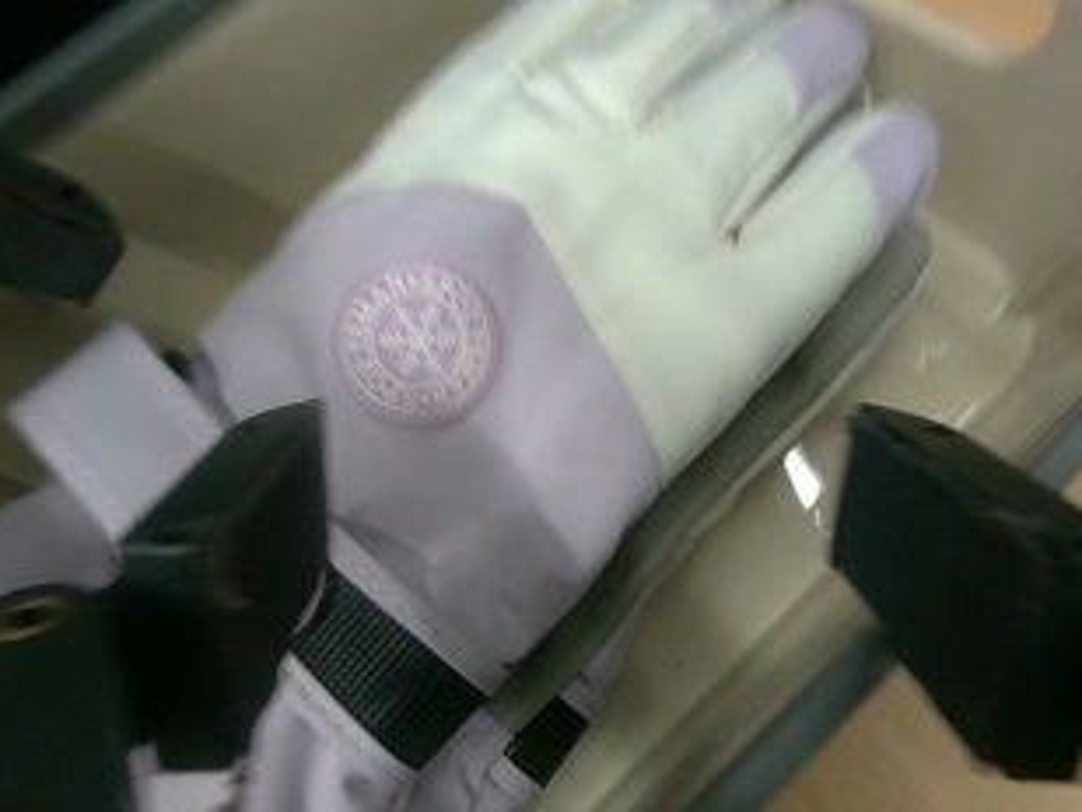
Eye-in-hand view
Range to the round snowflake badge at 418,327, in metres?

I'd say 0.136 m.

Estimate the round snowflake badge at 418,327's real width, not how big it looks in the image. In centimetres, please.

Around 2.8 cm, I'd say.

